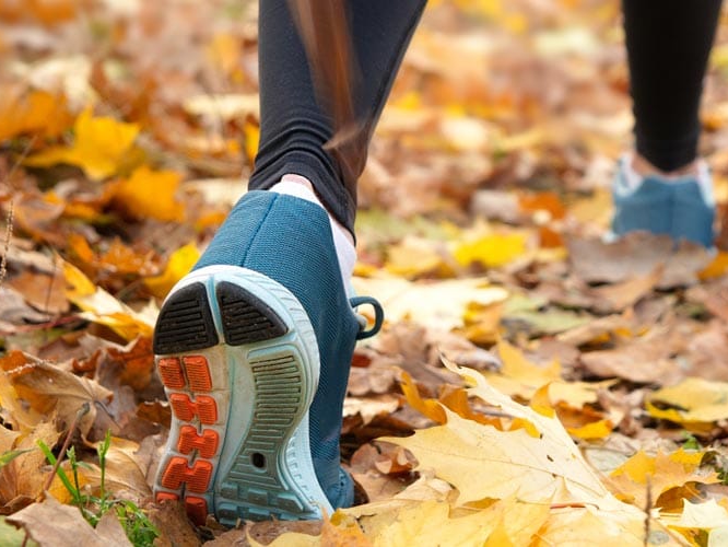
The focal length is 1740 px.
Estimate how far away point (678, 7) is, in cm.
142.8
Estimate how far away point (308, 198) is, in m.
1.041
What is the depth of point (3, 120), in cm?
162.6
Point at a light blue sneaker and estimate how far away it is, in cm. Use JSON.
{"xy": [260, 367], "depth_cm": 98.0}
